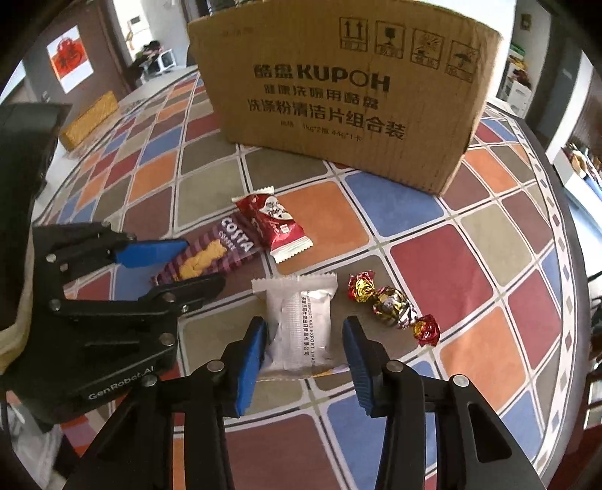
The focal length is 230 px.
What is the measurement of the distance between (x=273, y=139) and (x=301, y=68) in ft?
0.279

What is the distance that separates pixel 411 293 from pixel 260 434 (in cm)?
12.6

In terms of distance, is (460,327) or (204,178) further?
(204,178)

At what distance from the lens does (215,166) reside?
0.699ft

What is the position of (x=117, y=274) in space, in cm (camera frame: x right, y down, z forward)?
(-17.3, 1.4, 16.4)

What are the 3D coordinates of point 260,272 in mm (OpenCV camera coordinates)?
(-29, 9, 153)

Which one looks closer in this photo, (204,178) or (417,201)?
(417,201)

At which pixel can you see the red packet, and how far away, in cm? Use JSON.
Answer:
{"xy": [275, 226], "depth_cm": 14.4}

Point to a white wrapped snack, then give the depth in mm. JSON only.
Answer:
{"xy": [299, 324], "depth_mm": 110}

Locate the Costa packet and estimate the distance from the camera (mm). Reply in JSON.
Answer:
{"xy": [211, 256], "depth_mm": 150}

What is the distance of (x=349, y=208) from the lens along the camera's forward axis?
0.561 ft

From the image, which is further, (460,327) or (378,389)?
(460,327)

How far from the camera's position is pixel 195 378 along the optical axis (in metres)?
0.065

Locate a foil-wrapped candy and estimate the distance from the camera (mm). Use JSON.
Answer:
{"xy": [395, 307], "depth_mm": 113}

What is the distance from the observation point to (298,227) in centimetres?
15.0

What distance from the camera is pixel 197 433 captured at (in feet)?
0.145

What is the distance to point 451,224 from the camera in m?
0.158

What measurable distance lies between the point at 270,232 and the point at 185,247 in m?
0.068

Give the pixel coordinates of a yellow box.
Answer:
(90, 121)

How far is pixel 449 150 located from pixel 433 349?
0.132 m

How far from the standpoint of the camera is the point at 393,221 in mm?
163

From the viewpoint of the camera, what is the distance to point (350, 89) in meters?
0.122
